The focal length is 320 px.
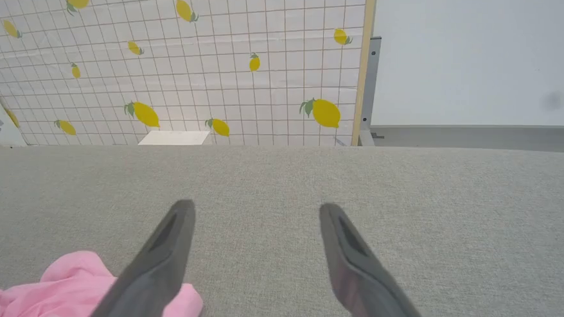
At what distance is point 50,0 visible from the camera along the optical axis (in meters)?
0.804

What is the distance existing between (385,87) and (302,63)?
318 millimetres

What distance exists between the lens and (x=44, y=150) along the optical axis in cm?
49.1

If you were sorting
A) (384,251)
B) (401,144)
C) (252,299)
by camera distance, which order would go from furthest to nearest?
(401,144)
(384,251)
(252,299)

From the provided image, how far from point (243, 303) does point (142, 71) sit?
0.828m

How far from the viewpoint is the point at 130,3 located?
795 mm

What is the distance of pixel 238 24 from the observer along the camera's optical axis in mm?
799

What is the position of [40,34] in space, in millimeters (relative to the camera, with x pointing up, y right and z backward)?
(363, -701, -855)

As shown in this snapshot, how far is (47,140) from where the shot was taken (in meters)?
1.053

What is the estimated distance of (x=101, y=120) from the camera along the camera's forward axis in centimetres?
98.9

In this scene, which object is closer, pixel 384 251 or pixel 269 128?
pixel 384 251

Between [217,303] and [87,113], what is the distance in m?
0.981

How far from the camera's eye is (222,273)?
26.4 cm

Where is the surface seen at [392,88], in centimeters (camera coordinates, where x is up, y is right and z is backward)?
(20.9, 32.7, -101.4)

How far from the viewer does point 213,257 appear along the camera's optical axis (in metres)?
0.276

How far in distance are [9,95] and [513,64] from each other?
1553mm

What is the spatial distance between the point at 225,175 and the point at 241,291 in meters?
0.163

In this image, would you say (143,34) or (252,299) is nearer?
(252,299)

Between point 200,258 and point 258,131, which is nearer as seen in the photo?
point 200,258

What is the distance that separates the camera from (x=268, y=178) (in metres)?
0.378

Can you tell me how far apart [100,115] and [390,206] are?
0.969m

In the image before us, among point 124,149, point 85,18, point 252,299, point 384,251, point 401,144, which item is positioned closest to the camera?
point 252,299

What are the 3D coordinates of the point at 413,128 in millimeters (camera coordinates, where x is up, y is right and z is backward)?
(95, 414, -1074)
